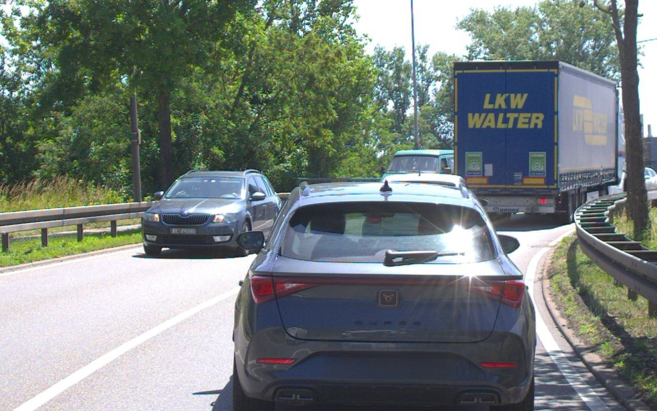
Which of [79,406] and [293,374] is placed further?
[79,406]

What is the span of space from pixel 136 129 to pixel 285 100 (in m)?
6.17

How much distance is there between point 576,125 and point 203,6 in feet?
32.2

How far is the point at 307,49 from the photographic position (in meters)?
57.2

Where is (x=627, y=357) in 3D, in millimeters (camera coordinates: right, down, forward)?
(2283, 1152, 12815)

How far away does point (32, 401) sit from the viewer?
10805 mm

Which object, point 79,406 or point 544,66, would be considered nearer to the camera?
point 79,406

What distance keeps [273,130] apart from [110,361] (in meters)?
40.2

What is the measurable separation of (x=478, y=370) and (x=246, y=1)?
29.9 m

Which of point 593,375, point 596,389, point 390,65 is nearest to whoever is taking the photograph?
point 596,389

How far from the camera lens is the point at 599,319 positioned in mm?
15880

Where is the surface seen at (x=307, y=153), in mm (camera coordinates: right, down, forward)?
(-792, -1965, 62871)

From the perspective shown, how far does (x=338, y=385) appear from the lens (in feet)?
28.2

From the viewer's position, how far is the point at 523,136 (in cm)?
4027

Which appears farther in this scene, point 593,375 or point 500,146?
point 500,146

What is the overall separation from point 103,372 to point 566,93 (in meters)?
28.5

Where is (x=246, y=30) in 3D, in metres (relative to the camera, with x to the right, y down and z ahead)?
(-1.93, -4.09, 39.30)

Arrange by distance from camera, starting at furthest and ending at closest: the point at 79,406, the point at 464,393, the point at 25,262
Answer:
the point at 25,262
the point at 79,406
the point at 464,393

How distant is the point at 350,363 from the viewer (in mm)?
8621

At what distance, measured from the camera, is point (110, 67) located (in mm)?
38647

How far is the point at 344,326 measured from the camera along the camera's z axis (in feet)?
27.9

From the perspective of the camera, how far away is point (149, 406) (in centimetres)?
1082

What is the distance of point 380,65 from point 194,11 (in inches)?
878
